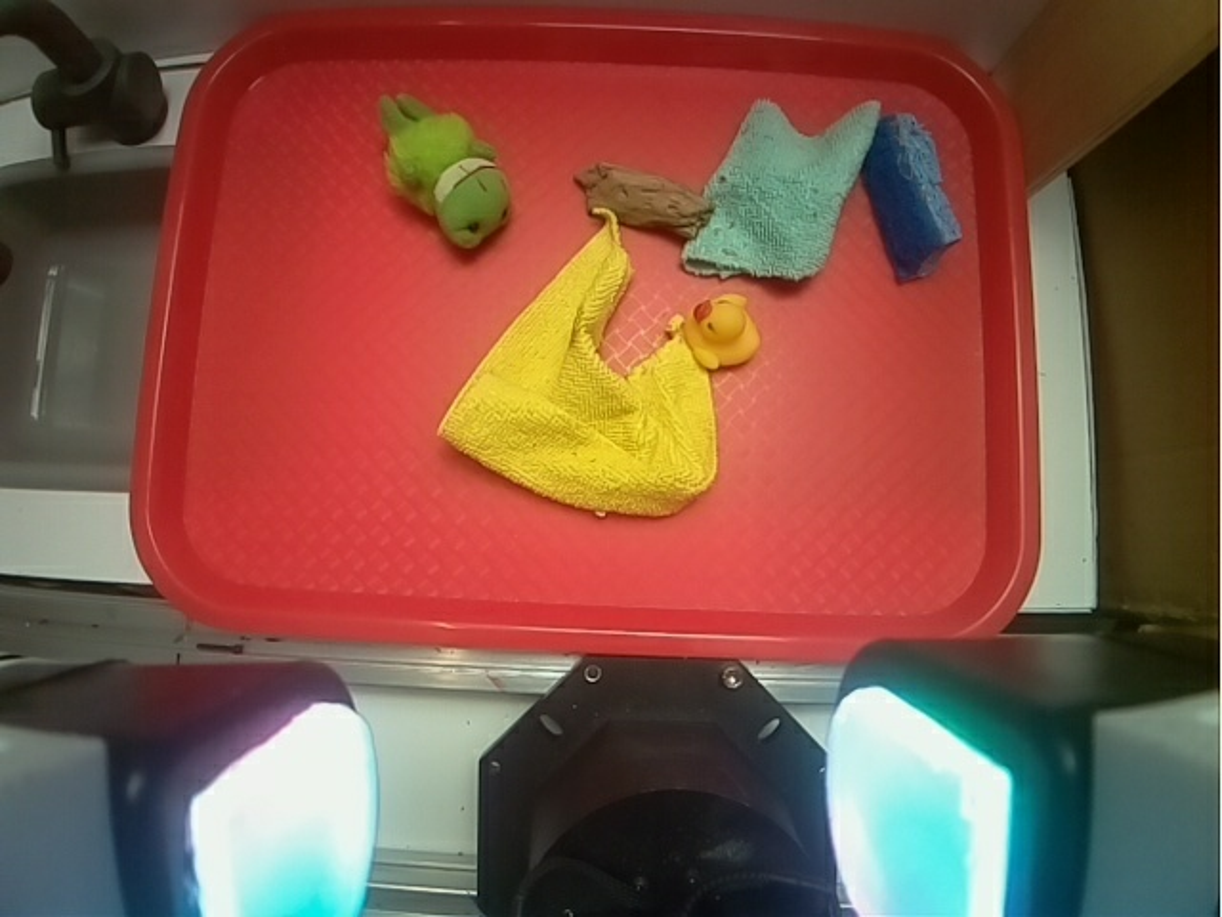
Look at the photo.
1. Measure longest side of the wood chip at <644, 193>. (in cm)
Somewhere around 6.6 centimeters.
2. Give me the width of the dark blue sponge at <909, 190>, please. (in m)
Close to 0.032 meters.
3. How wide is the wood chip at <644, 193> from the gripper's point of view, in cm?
My estimate is 2.7 centimeters.
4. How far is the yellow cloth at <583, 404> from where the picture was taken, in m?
About 0.291 meters from the camera.
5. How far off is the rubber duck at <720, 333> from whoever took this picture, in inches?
Approximately 11.5 inches.
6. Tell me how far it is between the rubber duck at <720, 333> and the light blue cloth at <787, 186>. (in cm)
Somewhere around 8.2 centimeters.
